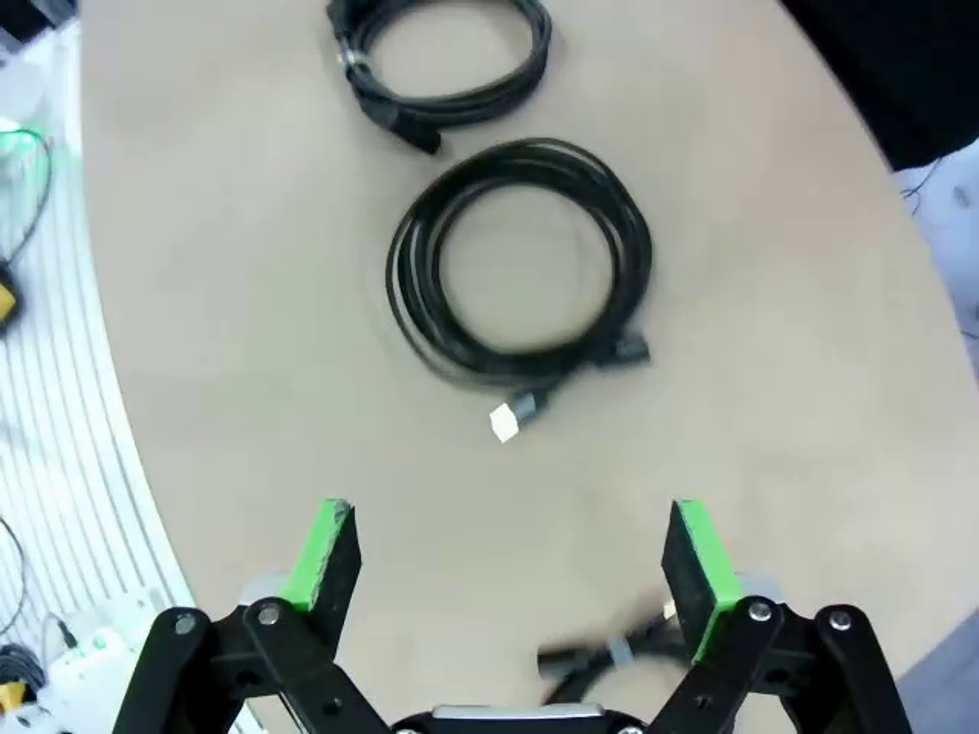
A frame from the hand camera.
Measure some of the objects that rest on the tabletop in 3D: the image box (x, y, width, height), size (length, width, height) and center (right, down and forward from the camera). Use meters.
coiled black cable: [385, 139, 268, 301], [0.161, 0.157, 0.015], [0.021, -0.057, 0.325] m

